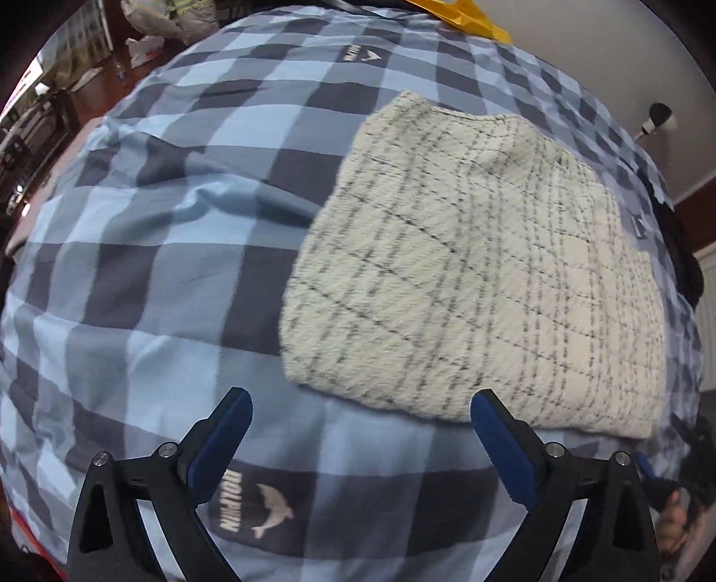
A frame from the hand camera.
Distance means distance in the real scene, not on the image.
How far apart, point to point, are point [501, 137] and point [263, 142]? Roughly is fine. Around 275 millimeters, point to point.
Camera distance of point [567, 179]? Roughly is fine. 276 millimeters or so.
Okay, point [501, 137] versus point [263, 142]: which one's closer to the camera? Closer: point [263, 142]
Point [325, 130] vs point [386, 218]: how much deeper into the scene is the first? Roughly is fine. It's 31 millimeters deeper.
What distance is point [322, 104] from the camera at? Roughly is fine. It's 240 millimeters away.
